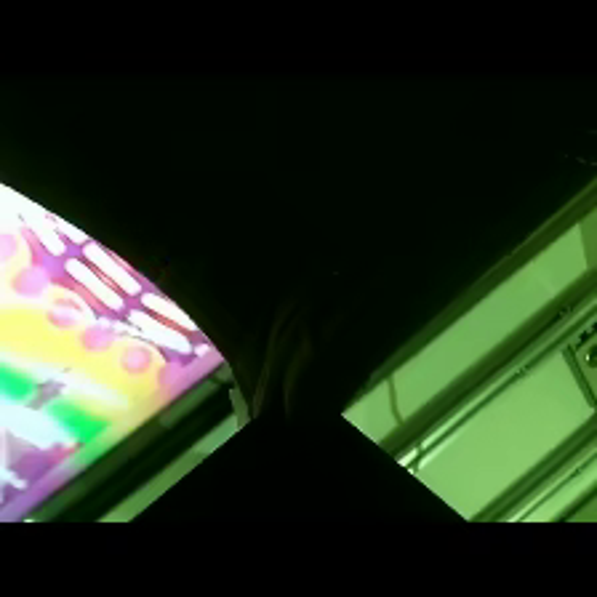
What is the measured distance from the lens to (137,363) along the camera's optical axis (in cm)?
38.3

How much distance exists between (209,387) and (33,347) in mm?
107

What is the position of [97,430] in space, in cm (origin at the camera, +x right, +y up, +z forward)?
(-11.0, -7.4, 39.0)

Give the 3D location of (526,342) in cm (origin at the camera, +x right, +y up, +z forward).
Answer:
(18.3, -2.5, 47.2)

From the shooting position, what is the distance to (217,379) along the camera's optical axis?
1.321 ft

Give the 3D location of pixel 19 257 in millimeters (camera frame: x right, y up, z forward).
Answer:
(-138, 28, 343)

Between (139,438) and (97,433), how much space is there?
0.087ft

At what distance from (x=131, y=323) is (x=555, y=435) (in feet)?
1.153

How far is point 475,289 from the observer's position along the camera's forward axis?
441 mm

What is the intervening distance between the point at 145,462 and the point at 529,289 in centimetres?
29.0

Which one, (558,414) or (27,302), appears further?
(558,414)

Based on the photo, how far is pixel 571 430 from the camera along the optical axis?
20.36 inches

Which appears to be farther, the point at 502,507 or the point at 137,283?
the point at 502,507

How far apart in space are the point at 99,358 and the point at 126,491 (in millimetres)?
96

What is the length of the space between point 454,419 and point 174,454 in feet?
0.681

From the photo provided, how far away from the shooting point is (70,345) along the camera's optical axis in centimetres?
36.7

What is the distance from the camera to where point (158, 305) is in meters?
0.375

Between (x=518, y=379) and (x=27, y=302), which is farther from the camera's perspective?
(x=518, y=379)

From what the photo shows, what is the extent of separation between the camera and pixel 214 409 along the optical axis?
0.409 metres

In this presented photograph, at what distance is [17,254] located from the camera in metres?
0.342

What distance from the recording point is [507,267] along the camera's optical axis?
1.451 feet
